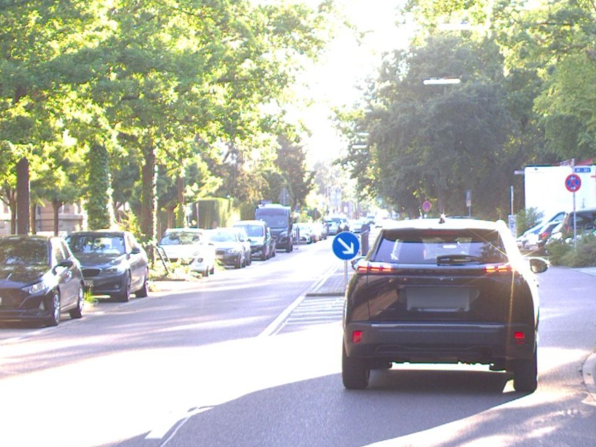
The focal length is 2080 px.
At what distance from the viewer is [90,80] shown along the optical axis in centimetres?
3651

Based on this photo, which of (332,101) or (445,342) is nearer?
(445,342)

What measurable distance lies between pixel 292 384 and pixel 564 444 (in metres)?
5.12

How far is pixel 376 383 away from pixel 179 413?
102 inches

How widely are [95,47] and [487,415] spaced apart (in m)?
22.9

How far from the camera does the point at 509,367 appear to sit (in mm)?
18374

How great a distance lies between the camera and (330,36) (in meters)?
56.9

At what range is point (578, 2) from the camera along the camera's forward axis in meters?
79.4

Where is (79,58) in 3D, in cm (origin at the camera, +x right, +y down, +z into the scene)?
(-380, -286, 3664)

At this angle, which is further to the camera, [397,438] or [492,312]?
[492,312]

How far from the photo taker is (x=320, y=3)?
56.8 m

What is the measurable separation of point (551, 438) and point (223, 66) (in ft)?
120

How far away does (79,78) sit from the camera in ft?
120

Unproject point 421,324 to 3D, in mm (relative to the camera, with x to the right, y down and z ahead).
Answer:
(1054, 853, 17699)

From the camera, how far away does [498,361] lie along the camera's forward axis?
1850cm

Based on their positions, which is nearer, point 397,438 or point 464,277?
point 397,438

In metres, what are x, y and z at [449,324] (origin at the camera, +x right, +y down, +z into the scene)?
(1.29, 0.85, 17.68)

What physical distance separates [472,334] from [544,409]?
3.48ft

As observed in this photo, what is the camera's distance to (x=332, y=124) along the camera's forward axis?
192 ft

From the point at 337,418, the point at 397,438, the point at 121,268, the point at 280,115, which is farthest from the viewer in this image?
the point at 280,115

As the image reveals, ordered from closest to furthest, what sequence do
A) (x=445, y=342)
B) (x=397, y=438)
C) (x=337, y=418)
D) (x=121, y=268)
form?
(x=397, y=438) → (x=337, y=418) → (x=445, y=342) → (x=121, y=268)

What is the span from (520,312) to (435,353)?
801mm

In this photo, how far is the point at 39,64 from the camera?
35955mm
